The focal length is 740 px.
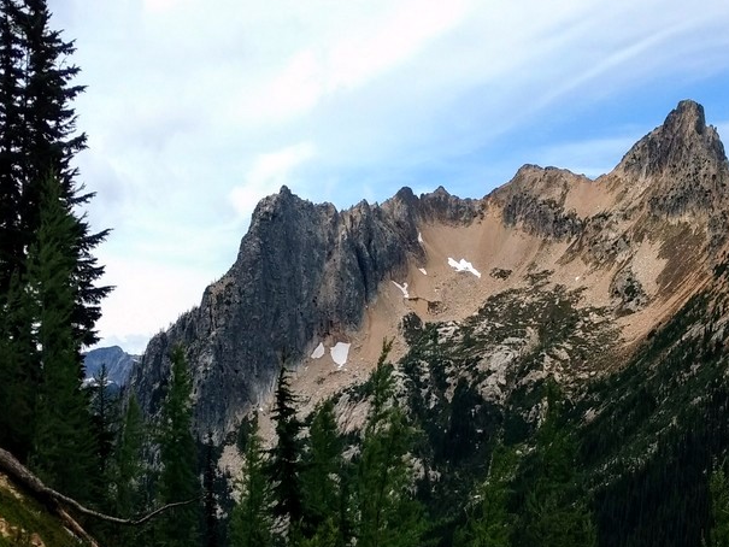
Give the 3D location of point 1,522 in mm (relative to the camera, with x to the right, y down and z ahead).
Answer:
(-6283, 4423, 13297)

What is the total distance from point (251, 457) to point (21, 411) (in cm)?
1072

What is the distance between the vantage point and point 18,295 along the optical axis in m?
28.1

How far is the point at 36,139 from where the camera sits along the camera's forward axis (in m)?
32.6

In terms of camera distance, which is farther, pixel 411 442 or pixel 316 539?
pixel 411 442

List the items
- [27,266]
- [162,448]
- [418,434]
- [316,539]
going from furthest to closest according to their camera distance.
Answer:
1. [162,448]
2. [27,266]
3. [418,434]
4. [316,539]

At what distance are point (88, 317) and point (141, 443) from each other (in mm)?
18110

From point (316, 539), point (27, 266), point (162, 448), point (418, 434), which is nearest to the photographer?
point (316, 539)

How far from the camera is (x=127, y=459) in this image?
42.2 metres

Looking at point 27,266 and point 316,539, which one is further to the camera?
point 27,266

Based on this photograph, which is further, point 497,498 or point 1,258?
point 1,258

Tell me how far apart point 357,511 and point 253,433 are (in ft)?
31.8

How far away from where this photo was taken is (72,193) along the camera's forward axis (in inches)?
1312

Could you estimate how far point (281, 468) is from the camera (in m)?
32.9

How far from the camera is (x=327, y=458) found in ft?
98.1

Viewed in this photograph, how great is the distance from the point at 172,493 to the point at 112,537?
12.7m

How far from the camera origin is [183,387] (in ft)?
133

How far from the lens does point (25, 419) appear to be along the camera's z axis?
82.8 feet

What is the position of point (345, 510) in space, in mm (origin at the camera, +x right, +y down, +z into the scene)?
(-599, 8152, 24685)

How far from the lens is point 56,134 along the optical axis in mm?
33176

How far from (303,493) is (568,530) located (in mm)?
11847

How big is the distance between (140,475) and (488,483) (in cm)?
2714

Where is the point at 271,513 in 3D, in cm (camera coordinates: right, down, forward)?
(-406, 1087, 3272)
